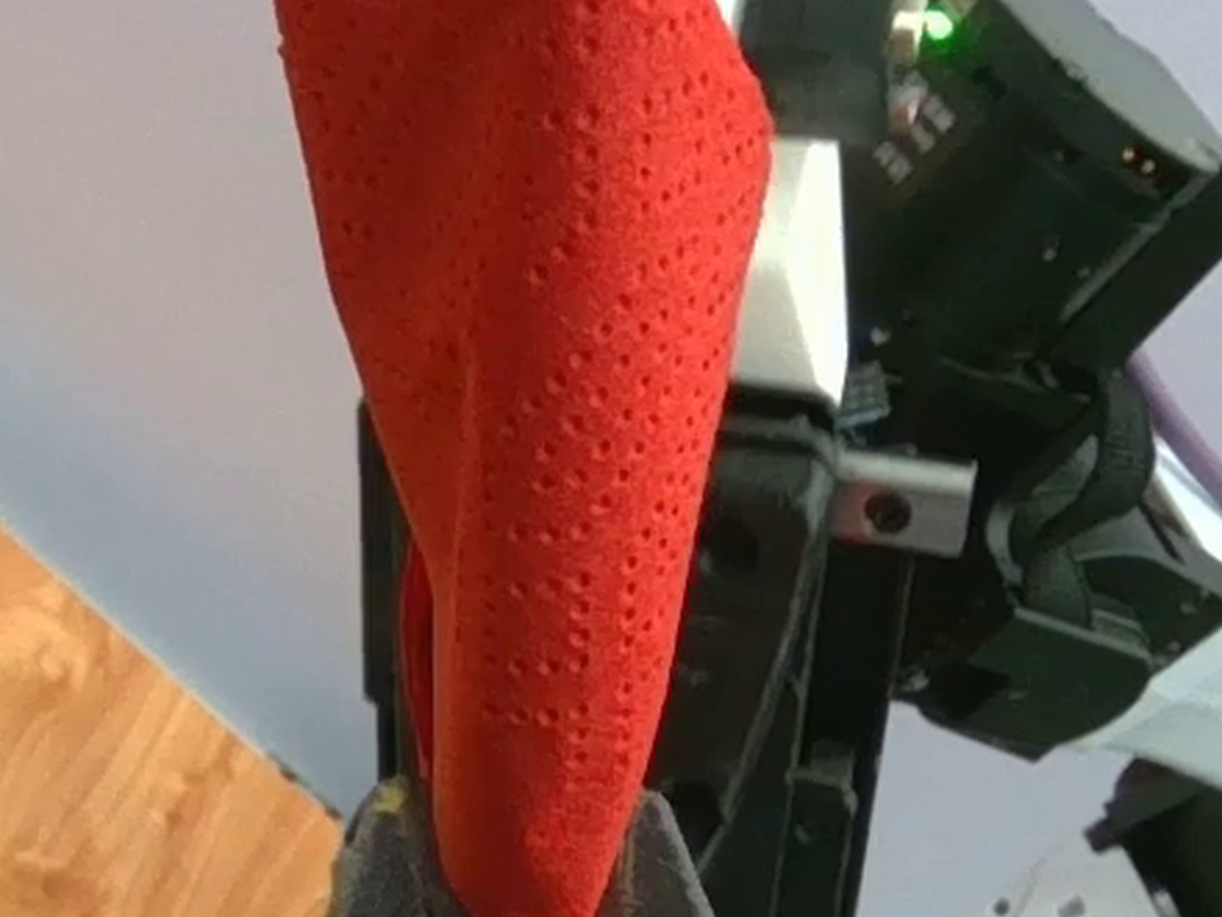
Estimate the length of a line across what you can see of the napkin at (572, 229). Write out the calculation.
Real span: about 2.8 cm
Endpoints: (329, 280), (764, 189)
Span in the image = sqrt((764 - 329)^2 + (280 - 189)^2) = 444 px
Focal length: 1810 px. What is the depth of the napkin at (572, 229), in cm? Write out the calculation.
Depth = focal length * real span / span in the image = 1810 * 2.8 / 444 = 11.4 cm
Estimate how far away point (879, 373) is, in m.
0.302
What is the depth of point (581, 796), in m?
0.109
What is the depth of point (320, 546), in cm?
86.1
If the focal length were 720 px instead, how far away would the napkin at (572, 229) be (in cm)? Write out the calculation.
Depth = focal length * real span / span in the image = 720 * 2.8 / 444 = 4.5 cm
